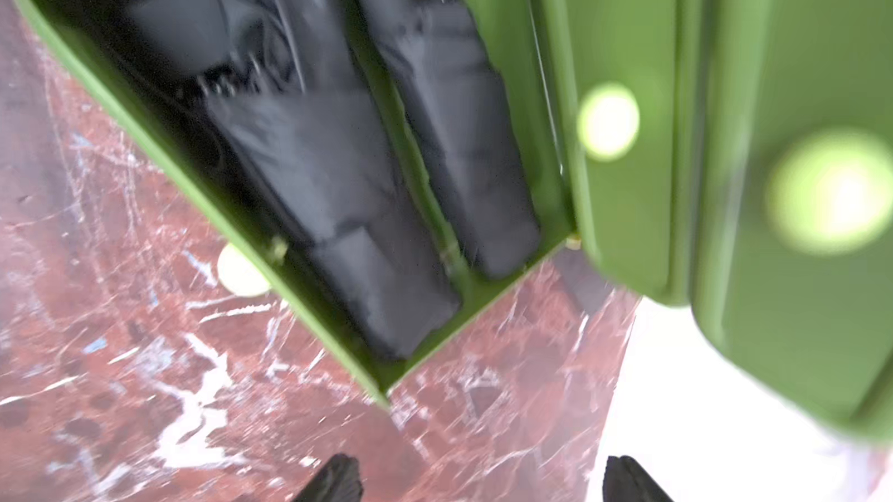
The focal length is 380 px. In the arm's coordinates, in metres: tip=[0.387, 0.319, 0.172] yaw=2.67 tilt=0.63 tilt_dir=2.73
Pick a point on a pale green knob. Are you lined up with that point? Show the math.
Pale green knob: pixel (835, 177)
Where the gripper would land, going straight down: (348, 291)
Gap right in the image ≈ 0.074 m
Gap up in the image ≈ 0.067 m
Image right, in the arm's axes = (cos(yaw), sin(yaw)) = (cos(2.67), sin(2.67)) = (-0.891, 0.454)
Image up, in the arm's axes = (-sin(yaw), cos(yaw)) = (-0.454, -0.891)
Move = gap right × image right + gap up × image up = 0.074 × (-0.891, 0.454) + 0.067 × (-0.454, -0.891) = (-0.096, -0.026) m
New position = tip + move = (0.387, 0.319) + (-0.096, -0.026) = (0.291, 0.293) m
Distance to move = √((-0.096)² + (-0.026)²) = 0.099 m
Lined up (within 0.02 m)? 0.099 ≥ 0.02, so no
